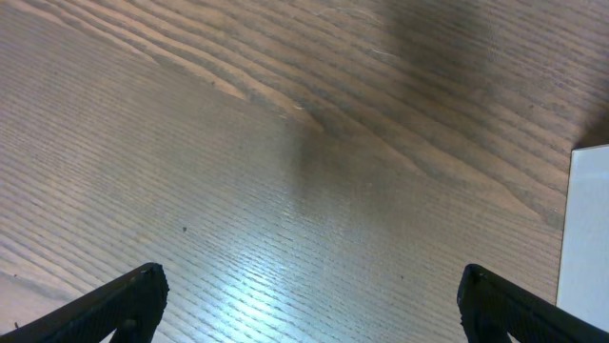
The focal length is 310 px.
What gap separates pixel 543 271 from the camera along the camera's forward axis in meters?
0.206

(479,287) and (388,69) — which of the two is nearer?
(479,287)

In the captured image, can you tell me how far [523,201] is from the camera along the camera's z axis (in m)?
0.210

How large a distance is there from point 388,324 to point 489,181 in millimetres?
120

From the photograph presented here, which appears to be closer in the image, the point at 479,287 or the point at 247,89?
the point at 479,287

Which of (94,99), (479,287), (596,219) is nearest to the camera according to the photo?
(479,287)

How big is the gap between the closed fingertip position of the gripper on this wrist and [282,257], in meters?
0.128

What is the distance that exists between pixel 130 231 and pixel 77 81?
124 millimetres

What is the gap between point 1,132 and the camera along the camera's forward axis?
9.40 inches

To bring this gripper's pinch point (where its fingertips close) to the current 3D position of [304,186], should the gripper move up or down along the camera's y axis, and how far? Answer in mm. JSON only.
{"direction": "up", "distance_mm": 24}

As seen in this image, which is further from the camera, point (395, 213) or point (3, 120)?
point (3, 120)

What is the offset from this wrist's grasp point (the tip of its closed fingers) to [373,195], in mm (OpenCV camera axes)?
(47, -17, 122)

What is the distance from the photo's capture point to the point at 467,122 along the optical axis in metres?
0.215

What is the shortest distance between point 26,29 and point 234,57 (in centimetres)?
17.1

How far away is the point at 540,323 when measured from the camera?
6.3 cm

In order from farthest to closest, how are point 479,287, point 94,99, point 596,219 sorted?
point 94,99
point 596,219
point 479,287

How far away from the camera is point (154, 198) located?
22.8 cm

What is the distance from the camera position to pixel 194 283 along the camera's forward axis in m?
0.222

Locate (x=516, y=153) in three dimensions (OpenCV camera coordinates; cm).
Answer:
(14.4, -1.3, 21.2)

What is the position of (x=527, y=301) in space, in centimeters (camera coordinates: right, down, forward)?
(4.9, 2.9, 6.9)

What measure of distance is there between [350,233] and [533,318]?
0.154 metres

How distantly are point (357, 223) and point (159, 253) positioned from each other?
5.73 inches

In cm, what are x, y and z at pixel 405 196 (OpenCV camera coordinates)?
(6.9, 1.7, 21.5)

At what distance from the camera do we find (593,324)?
0.203 m

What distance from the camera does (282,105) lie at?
22.5 centimetres

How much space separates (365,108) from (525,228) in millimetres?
137

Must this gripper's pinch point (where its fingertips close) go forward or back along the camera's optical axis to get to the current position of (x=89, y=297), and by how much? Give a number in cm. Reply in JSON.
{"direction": "back", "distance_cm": 2.5}
